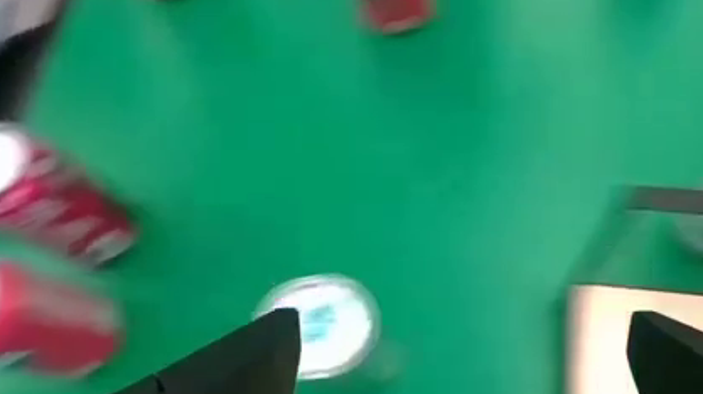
Along the gripper's pointing direction, the red can @ (x=2, y=184) lies ahead of the fingertips by 8.4 in.
The side-to-side move that centers the gripper on the red can @ (x=2, y=184) is 10.1 in left.
